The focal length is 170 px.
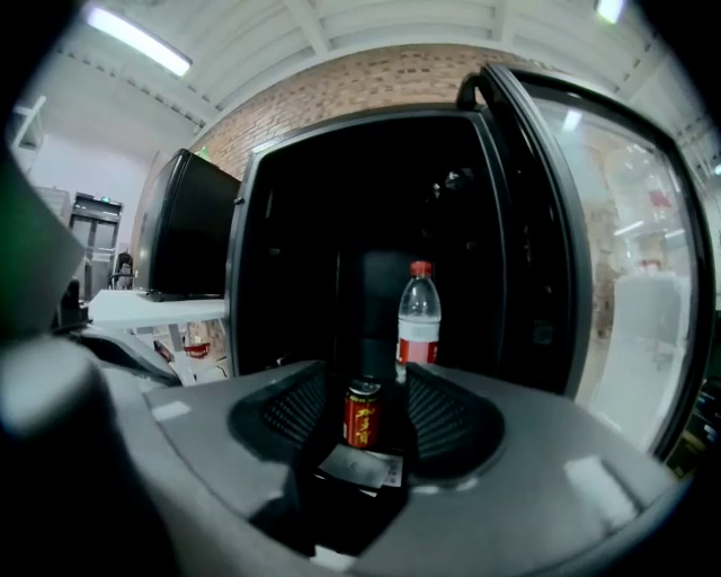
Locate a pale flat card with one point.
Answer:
(361,465)

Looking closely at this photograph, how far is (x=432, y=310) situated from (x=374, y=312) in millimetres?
263

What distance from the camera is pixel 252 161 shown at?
0.22m

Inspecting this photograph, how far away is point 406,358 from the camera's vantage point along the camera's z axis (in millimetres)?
223

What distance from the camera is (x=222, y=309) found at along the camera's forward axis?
0.35 metres

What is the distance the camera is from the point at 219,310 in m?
0.33

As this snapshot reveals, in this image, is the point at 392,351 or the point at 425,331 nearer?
the point at 425,331

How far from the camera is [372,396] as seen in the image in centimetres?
23.5

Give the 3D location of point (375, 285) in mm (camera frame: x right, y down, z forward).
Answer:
(37, 6, 478)

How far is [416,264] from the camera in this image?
24.3cm

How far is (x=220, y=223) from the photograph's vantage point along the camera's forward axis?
504 mm

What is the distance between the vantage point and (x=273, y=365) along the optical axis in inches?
10.40

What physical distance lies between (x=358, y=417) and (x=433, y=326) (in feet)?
0.60

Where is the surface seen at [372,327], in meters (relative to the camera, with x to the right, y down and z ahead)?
(0.028, 0.124, 0.474)

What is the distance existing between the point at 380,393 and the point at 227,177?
84.8 cm

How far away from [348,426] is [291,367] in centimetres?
24.6

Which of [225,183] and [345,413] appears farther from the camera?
[225,183]

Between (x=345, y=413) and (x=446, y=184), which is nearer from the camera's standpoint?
(x=446, y=184)
